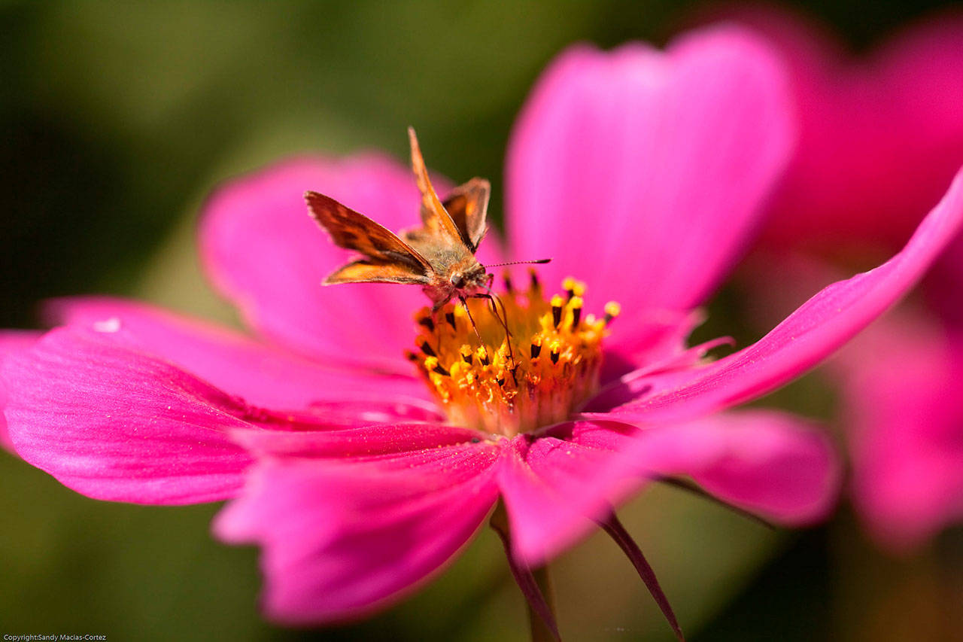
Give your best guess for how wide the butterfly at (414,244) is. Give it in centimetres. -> 1.4
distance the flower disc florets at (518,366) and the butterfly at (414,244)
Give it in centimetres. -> 1.3
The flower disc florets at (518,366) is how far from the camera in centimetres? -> 13.0
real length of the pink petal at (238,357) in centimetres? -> 3.5
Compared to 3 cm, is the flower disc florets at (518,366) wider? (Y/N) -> N
